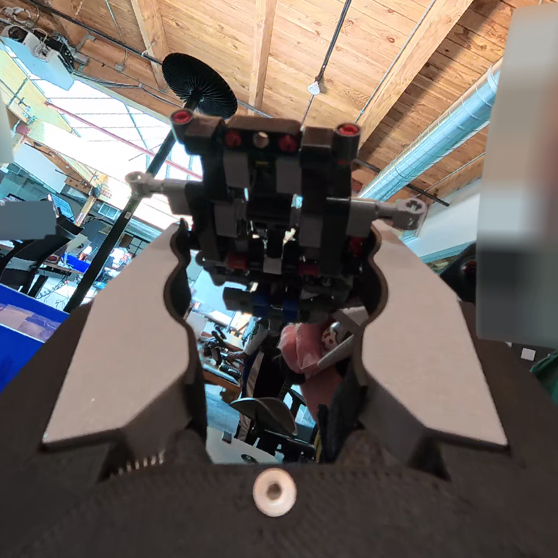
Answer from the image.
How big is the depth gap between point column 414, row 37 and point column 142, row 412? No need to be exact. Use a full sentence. Along the viewing axis, point column 414, row 37 lies beyond point column 142, row 412 by 237 cm.
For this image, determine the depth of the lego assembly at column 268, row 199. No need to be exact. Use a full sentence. The depth at the lego assembly at column 268, row 199 is 12 cm.
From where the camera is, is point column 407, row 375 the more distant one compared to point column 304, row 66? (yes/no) No
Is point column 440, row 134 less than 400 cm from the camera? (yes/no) Yes
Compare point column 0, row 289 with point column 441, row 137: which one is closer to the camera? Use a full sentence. Comparing point column 0, row 289 with point column 441, row 137, the nearer to the camera is point column 0, row 289.
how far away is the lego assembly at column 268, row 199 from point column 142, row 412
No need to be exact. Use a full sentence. Measured point to point, point column 142, row 412 and the lego assembly at column 268, row 199 are 8 cm apart.
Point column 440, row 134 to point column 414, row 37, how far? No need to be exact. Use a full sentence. The actual distance between point column 440, row 134 and point column 414, row 37 is close to 83 cm.
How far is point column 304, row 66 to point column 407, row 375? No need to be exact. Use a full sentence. Taking depth into account, point column 304, row 66 and point column 407, row 375 are 388 cm apart.
